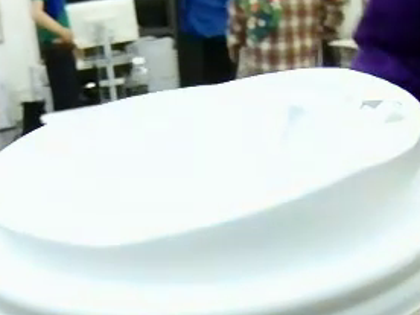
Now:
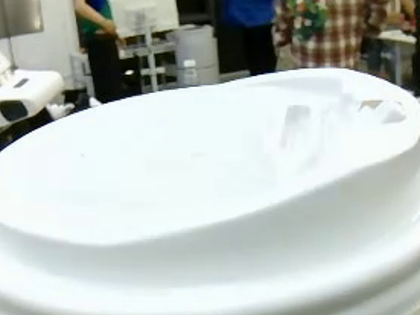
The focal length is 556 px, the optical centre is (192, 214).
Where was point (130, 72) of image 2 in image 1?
[90, 84]
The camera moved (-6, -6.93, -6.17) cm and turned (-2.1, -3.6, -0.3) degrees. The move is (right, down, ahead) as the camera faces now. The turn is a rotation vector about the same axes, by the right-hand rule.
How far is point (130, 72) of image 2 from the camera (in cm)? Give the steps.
In image 1: (90, 84)
Lens distortion: small
With the camera's turn undone = (90, 84) rotated by (2.1, 3.6, 0.3) degrees = (126, 63)
Shift in y = 63 - 72 = -9 px, too small to triangulate
Depth ≈ 505.0 cm
